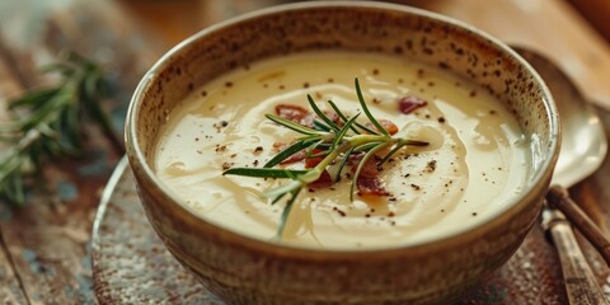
[request] What depth would a depth sensor at the camera report for the rosemary leaf at [362, 165]? Measure in centimeters. Just the number.
[reply] 40.2
[request] What is the depth value of the bacon bit at [295, 115]? Measure in centimeters. Just the number.
[reply] 44.3
[request] Any idea how far the rosemary leaf at [362, 165] is from the rosemary sprig at [332, 150]? Measure in centimeters. Just the number.
[reply] 1.0
[request] Along the optical axis, what's the offset from the rosemary sprig at [332, 150] to point [76, 186]? Measure in centimeters. Just the number.
[reply] 9.0
[request] Estimate the distance from the camera to point [577, 225]. Measure in centimeters. Just the number.
[reply] 43.7
[request] What distance is there between the bacon bit at [295, 115] and point [378, 118]? Measure in centimeters. Just the number.
[reply] 2.7
[request] Please compute the straight-line distance between point [262, 126] and point [577, 225]. Measure in centimeters. Just the number.
[reply] 10.6
